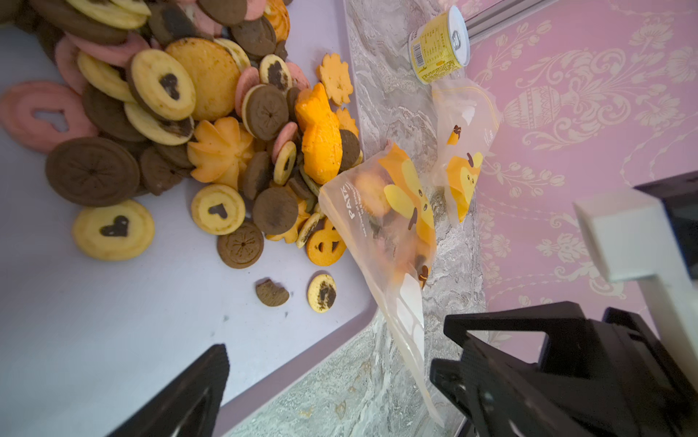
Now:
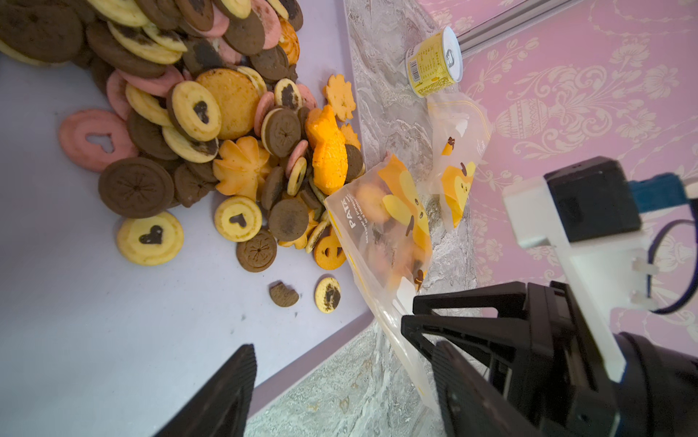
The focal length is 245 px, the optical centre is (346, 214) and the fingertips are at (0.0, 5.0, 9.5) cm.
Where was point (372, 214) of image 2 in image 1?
[371, 205]
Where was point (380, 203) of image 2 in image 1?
[380, 194]
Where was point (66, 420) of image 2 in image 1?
out of view
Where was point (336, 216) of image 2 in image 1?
[334, 206]
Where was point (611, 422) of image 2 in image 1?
out of view
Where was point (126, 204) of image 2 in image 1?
[80, 189]
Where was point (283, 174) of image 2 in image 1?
[268, 160]
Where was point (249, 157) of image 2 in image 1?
[228, 139]
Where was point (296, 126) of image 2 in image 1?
[283, 105]
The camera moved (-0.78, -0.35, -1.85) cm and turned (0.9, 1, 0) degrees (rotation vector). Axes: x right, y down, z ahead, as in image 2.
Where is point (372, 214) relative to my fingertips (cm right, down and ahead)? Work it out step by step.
In image 1: (371, 205)
Lens distortion: small
Corrected for the turn = (371, 205) rotated by (-0.9, -1, 0) degrees = (367, 209)
Parallax in x = 367 - 372 = -5 px, too small to triangulate
Depth by eye: about 22.1 cm
Right of the camera = (x - centre x) * depth / focal length = (372 - 346) * 22.1 / 245 = 2.3 cm
Down from the camera = (y - centre y) * depth / focal length = (214 - 214) * 22.1 / 245 = 0.0 cm
Offset = (right, down, depth) - fingertips = (2.3, 0.0, 22.1) - (0.0, 5.0, 9.5) = (2.3, -5.0, 12.6) cm
Between the fingers? no
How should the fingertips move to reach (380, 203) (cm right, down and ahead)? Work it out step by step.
In image 1: (380, 194)
Lens distortion: small
Corrected for the turn = (380, 194) rotated by (-0.9, -1, 0) degrees = (376, 198)
Parallax in y = 198 - 203 = -5 px, too small to triangulate
Depth by eye: about 23.2 cm
Right of the camera = (x - centre x) * depth / focal length = (380 - 346) * 23.2 / 245 = 3.2 cm
Down from the camera = (y - centre y) * depth / focal length = (203 - 214) * 23.2 / 245 = -1.0 cm
Offset = (right, down, depth) - fingertips = (3.2, -1.0, 23.2) - (0.0, 5.0, 9.5) = (3.2, -6.0, 13.7) cm
Between the fingers? no
